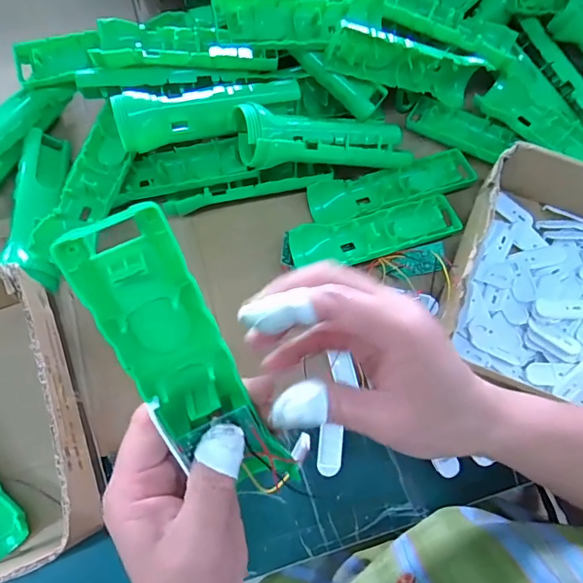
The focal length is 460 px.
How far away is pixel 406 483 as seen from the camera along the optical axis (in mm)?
386

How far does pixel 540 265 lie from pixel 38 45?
1.690 ft

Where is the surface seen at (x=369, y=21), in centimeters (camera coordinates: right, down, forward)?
(7.4, -25.4, 43.6)

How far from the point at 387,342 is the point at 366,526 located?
0.25 meters

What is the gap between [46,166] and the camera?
1.480ft

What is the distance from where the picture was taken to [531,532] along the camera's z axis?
242 millimetres

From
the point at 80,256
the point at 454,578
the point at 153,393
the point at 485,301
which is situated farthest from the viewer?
the point at 485,301

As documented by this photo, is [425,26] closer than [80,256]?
No

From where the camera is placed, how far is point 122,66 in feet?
1.36

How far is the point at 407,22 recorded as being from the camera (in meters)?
0.45

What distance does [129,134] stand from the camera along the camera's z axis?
0.40 meters

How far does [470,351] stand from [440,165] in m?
0.19

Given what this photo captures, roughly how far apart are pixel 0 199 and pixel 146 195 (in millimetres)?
151

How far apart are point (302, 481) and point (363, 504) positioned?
56 millimetres

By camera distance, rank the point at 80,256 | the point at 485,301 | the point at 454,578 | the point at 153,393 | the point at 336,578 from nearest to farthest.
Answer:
1. the point at 80,256
2. the point at 153,393
3. the point at 454,578
4. the point at 336,578
5. the point at 485,301

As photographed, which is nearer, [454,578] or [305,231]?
[454,578]

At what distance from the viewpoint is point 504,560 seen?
229 millimetres

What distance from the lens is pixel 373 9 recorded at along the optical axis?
1.410ft

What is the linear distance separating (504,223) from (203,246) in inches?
11.55

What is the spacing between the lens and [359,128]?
423 mm

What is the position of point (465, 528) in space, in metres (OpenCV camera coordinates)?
(0.105, 0.144, 0.268)

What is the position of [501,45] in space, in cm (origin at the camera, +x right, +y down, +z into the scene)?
(21.0, -24.4, 45.7)

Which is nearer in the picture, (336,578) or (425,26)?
(336,578)
